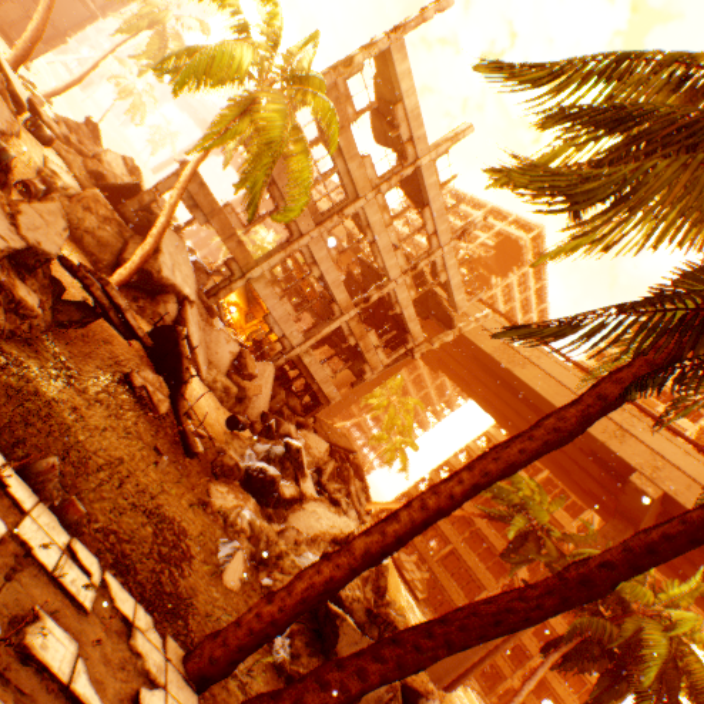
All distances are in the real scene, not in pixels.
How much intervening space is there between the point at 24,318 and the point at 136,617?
18.4 feet

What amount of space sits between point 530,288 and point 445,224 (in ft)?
174

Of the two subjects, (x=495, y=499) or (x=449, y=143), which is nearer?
(x=449, y=143)

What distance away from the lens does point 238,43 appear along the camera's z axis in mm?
9657

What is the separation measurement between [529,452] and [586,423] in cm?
66

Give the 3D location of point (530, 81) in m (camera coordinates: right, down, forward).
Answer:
(2.41, -3.65, 6.20)

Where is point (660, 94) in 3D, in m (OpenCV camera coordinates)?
(3.99, -3.34, 6.03)

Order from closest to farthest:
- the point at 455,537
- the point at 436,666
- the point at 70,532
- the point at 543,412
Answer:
the point at 70,532 < the point at 436,666 < the point at 543,412 < the point at 455,537

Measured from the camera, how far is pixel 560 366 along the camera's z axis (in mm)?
32795

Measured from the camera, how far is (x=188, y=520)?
854 centimetres

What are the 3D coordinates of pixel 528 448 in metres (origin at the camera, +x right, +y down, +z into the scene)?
(1.91, 1.04, 5.05)

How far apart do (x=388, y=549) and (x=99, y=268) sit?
1224cm

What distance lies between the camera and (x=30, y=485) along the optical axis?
17.2ft

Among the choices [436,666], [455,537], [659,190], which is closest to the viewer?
[659,190]

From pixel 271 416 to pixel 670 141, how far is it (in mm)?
17792

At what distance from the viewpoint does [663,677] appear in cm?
1776

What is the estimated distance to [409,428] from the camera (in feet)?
156

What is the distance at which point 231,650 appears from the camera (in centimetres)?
535

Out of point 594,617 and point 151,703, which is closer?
point 151,703

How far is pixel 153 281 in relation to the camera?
13938 millimetres

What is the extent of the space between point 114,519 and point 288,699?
495 cm

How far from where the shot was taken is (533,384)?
32992 millimetres
